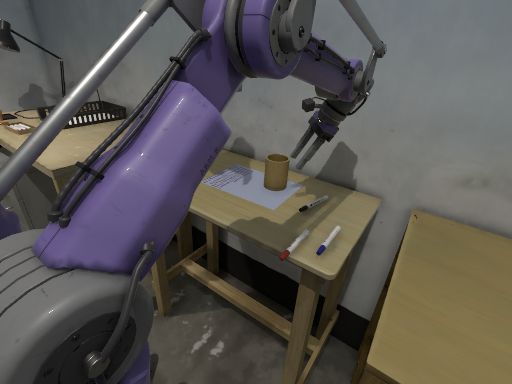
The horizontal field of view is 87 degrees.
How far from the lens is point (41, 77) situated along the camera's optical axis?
1964mm

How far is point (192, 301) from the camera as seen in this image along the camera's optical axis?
1.391m

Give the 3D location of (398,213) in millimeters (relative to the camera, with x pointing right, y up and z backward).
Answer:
(467, -70, -886)

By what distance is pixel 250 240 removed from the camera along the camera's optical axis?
0.685m

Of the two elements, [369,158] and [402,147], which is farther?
[369,158]

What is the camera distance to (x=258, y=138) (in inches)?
43.47

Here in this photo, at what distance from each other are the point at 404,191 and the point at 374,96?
1.012ft

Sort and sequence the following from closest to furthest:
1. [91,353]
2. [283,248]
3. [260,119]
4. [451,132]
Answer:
1. [91,353]
2. [283,248]
3. [451,132]
4. [260,119]

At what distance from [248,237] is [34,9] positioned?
223.4 cm

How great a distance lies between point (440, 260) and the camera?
25.07 inches

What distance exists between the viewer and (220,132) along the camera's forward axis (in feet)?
0.844

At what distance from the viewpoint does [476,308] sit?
519mm

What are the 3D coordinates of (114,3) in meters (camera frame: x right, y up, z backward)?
(-0.687, 0.915, -1.313)

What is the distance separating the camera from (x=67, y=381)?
183 mm

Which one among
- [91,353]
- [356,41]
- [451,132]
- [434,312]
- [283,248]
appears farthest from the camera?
[356,41]

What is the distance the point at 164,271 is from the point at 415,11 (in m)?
1.252

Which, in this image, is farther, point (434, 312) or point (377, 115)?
point (377, 115)

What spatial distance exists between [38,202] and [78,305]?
154.9 centimetres

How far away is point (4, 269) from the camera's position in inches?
7.58

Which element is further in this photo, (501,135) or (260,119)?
(260,119)

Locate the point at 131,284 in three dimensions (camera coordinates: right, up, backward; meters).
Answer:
(-0.093, -0.069, -0.201)

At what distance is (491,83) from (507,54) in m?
0.063

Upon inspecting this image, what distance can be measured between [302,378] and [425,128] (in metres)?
0.878
